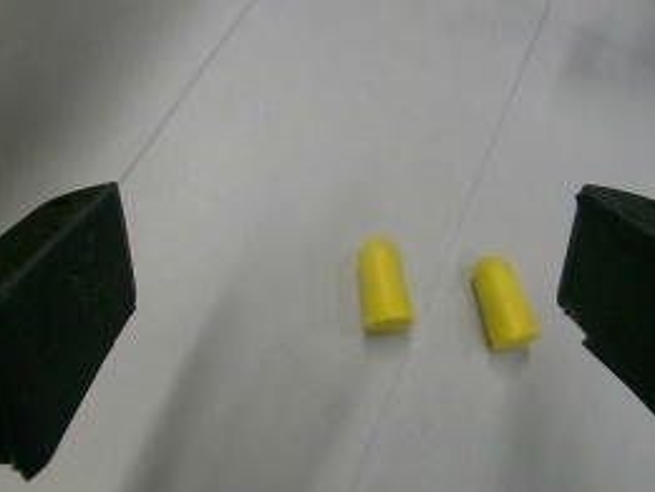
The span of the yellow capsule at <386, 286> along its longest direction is 1.0 in.
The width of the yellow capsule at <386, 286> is 0.4 in.
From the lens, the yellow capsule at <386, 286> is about 5.5 in away.
